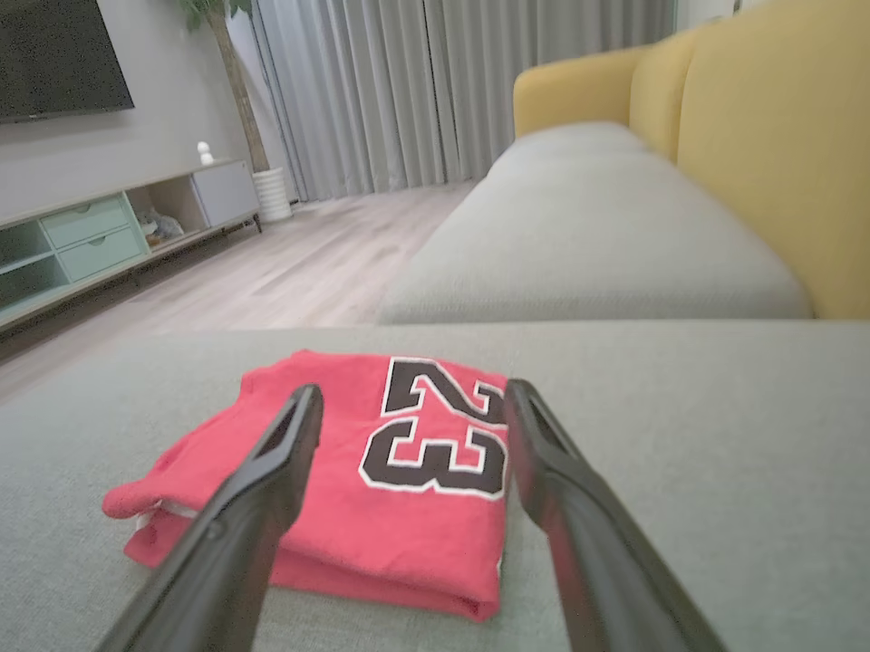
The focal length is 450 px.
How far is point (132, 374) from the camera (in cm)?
48.5
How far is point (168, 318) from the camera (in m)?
1.849
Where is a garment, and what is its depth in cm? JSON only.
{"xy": [391, 541], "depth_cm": 20.1}
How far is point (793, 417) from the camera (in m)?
0.254
